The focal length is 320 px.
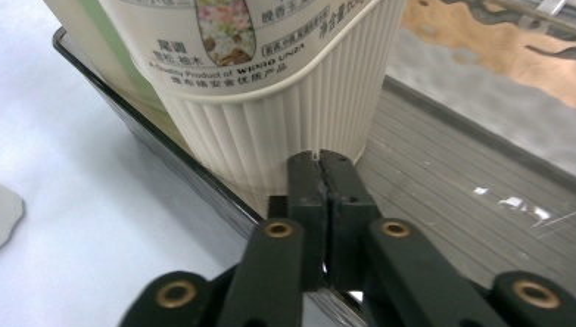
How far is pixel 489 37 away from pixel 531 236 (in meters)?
0.11

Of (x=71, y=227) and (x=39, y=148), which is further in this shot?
(x=39, y=148)

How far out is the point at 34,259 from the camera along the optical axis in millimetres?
177

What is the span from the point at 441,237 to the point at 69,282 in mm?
198

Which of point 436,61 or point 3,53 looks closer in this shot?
point 436,61

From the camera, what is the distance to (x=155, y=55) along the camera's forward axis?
0.06 metres

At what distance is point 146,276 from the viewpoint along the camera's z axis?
0.555 feet

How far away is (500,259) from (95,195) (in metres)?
0.23

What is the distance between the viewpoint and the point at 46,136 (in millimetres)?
220

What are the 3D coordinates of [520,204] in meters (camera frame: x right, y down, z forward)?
(0.128, 0.022, 0.175)

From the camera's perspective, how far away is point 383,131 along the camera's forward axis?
0.667 ft

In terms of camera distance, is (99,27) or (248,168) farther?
(99,27)

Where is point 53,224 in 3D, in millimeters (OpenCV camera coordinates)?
(-137, 36, 187)

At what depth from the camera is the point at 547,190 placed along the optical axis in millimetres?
178

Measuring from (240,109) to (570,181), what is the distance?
0.655 ft

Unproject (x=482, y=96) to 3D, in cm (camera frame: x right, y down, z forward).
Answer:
(11.5, -4.0, 18.8)

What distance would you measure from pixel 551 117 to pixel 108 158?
26.0 centimetres

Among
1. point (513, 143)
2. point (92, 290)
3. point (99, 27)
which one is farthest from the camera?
point (513, 143)

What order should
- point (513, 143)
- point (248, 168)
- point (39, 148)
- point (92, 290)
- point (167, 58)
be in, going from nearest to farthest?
1. point (167, 58)
2. point (248, 168)
3. point (92, 290)
4. point (513, 143)
5. point (39, 148)

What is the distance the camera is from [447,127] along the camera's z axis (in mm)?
202

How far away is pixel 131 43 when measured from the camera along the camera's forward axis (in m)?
0.07

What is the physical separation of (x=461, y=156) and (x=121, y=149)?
21.5 cm

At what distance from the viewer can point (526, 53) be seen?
0.15 metres
